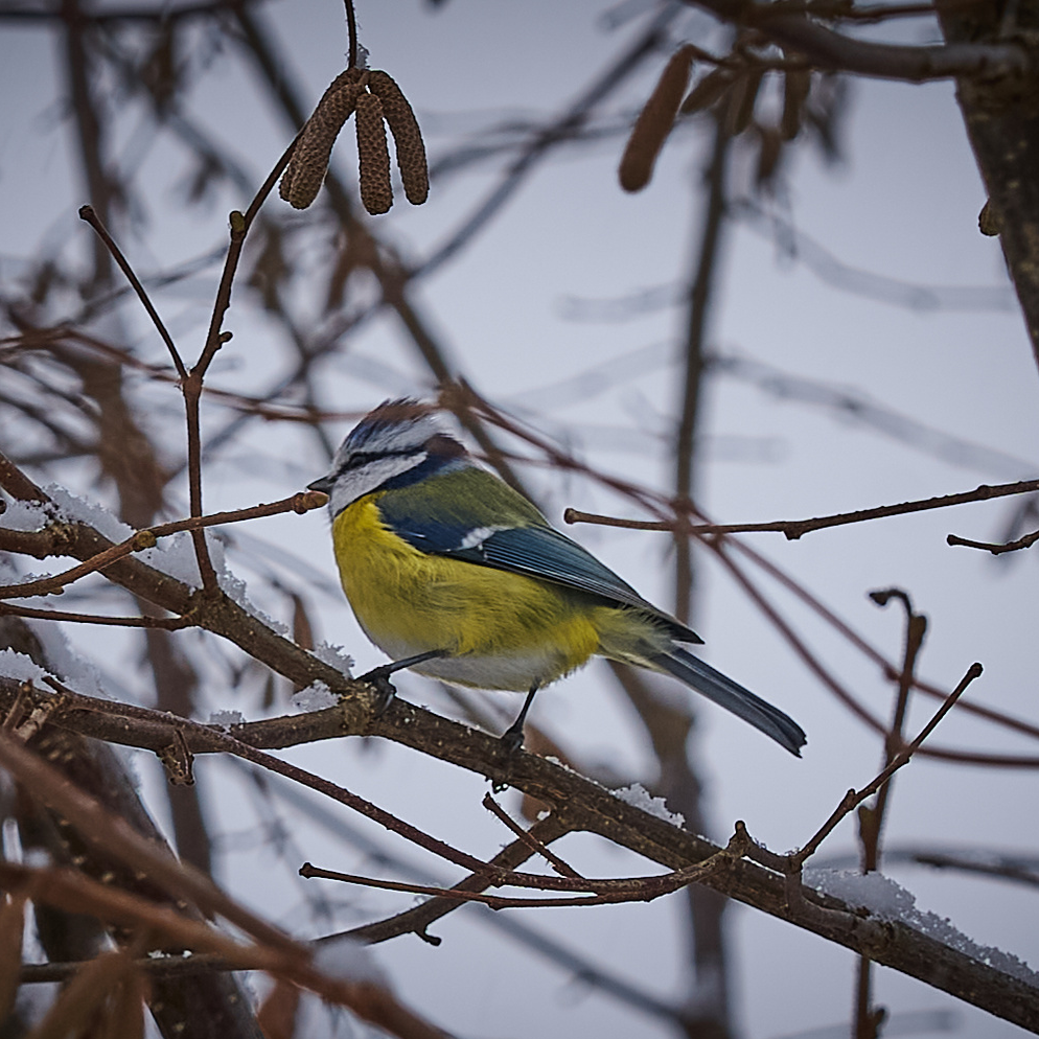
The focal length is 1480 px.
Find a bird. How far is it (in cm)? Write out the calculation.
Pixel: (489, 578)
Edges: (324, 477), (798, 755)
Size in pixels = sqrt((798 - 324)^2 + (755 - 477)^2) = 550 px
Physical size ≈ 11.0 cm
Depth = focal length * physical size / size in pixels = 1480 * 11.0 / 550 = 29.6 cm
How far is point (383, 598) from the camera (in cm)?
29.2
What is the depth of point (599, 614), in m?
0.30
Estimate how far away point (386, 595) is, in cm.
29.2
